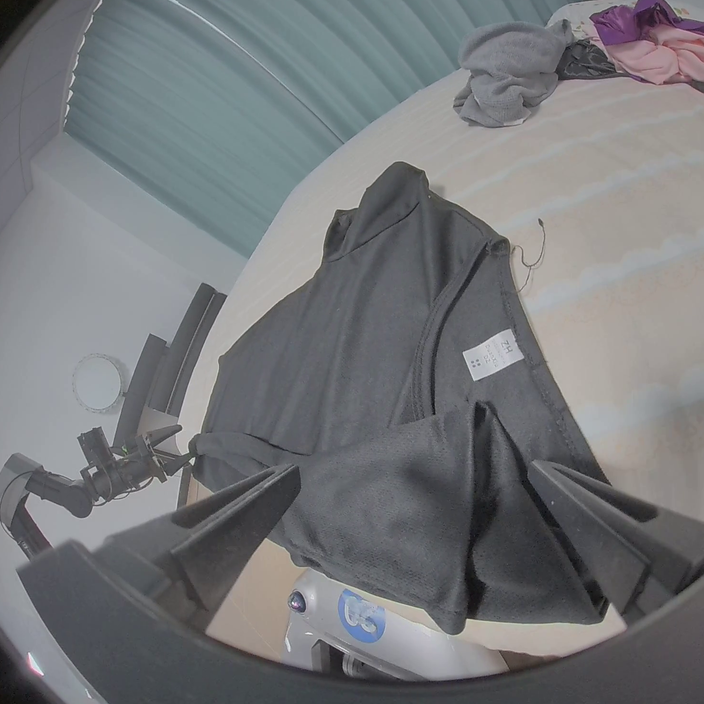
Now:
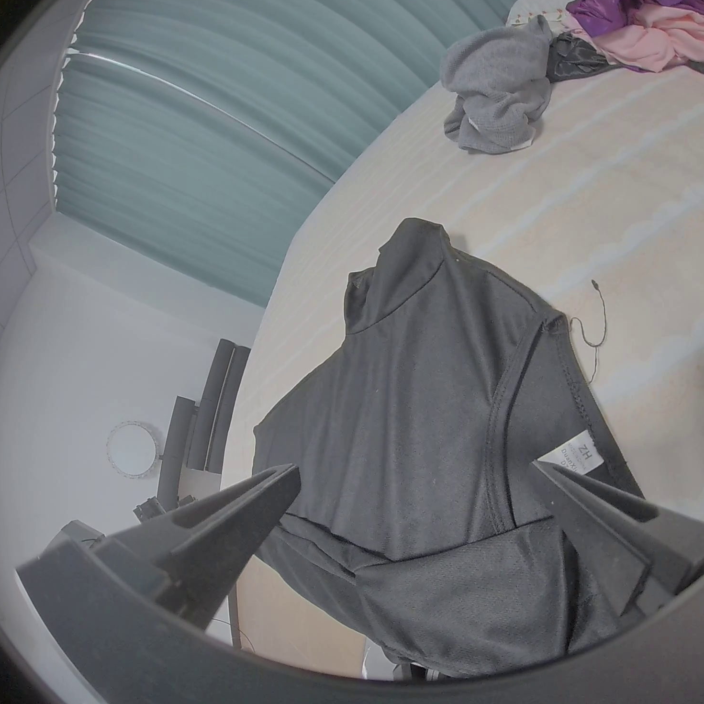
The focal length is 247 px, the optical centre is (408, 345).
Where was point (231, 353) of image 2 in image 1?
[209, 299]
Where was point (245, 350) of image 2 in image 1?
[223, 297]
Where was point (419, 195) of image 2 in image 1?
[416, 155]
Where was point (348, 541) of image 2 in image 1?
[282, 448]
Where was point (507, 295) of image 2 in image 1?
[465, 228]
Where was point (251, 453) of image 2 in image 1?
[211, 383]
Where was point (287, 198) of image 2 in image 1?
[294, 151]
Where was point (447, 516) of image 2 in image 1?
[375, 411]
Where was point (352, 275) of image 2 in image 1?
[338, 212]
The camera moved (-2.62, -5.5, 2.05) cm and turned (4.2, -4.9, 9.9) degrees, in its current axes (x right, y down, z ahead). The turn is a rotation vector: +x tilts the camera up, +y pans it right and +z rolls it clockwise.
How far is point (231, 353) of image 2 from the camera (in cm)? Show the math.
Same point in image 1: (209, 299)
Lens distortion: too large to triangulate
Estimated depth: about 201.1 cm
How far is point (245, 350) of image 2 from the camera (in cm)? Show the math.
Same point in image 1: (223, 297)
Lens distortion: too large to triangulate
Estimated depth: about 211.4 cm
